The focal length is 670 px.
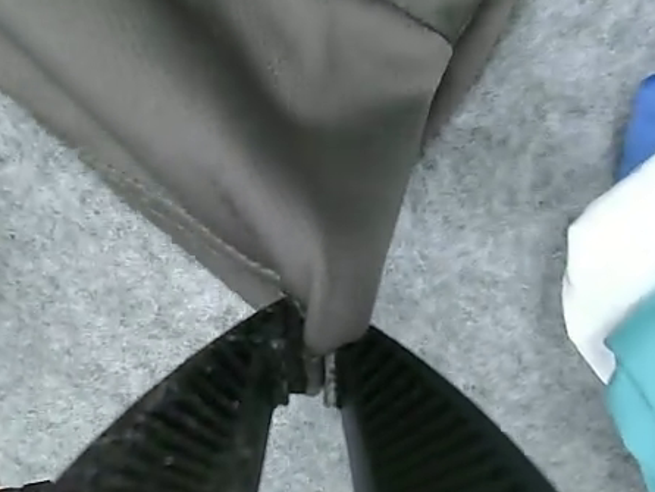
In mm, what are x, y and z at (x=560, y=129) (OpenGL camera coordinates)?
(64, 32, -181)

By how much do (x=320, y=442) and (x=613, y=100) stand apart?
14.9cm

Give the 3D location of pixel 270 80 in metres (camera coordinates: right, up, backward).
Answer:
(-0.014, 0.041, -0.166)

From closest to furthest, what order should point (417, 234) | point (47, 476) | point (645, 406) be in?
point (645, 406), point (417, 234), point (47, 476)

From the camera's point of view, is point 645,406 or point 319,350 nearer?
point 319,350

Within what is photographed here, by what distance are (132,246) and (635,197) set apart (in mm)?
142

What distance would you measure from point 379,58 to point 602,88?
6.2 cm

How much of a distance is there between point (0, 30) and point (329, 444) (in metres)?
0.165

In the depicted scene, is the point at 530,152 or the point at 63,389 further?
the point at 63,389

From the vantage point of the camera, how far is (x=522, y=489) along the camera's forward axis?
0.086 m

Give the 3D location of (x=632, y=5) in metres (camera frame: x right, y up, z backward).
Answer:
(0.076, 0.060, -0.165)

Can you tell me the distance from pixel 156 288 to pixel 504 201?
111 mm

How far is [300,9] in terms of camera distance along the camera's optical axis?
0.526ft

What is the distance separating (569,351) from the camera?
21.4 centimetres

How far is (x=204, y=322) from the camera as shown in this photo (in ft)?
0.719

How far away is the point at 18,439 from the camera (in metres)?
0.250

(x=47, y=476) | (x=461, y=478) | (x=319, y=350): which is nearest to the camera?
(x=461, y=478)

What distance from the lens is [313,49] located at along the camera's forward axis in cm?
16.3

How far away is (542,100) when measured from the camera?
177mm

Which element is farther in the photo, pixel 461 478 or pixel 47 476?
pixel 47 476

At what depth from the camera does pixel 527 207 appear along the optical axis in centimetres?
19.2

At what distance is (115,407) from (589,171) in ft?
0.577

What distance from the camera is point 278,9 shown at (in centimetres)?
16.1
